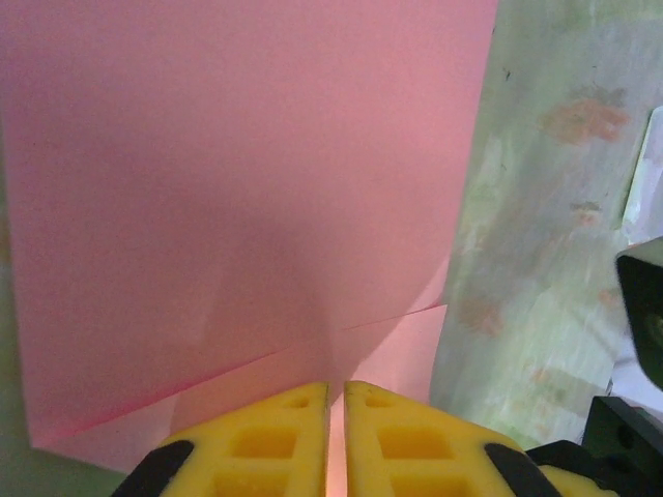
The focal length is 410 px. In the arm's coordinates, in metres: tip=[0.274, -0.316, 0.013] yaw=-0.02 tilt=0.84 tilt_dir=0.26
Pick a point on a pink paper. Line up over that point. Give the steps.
Pink paper: at (235, 173)
Where the gripper would land: (332, 373)
Error right in the image ≈ -0.024 m
Error up in the image ≈ 0.049 m
Image right, in the arm's axes = (cos(yaw), sin(yaw)) = (cos(-0.02), sin(-0.02)) = (1.000, -0.020)
Image up, in the arm's axes = (-sin(yaw), cos(yaw)) = (0.020, 1.000)
Move = error right × image right + error up × image up = -0.024 × (1.000, -0.020) + 0.049 × (0.020, 1.000) = (-0.023, 0.049) m
New position = tip + move = (0.274, -0.316) + (-0.023, 0.049) = (0.251, -0.267) m
Length of the move = √((-0.023)² + 0.049²) = 0.054 m
Lined up before moving (within 0.02 m)? 0.054 ≥ 0.02, so no
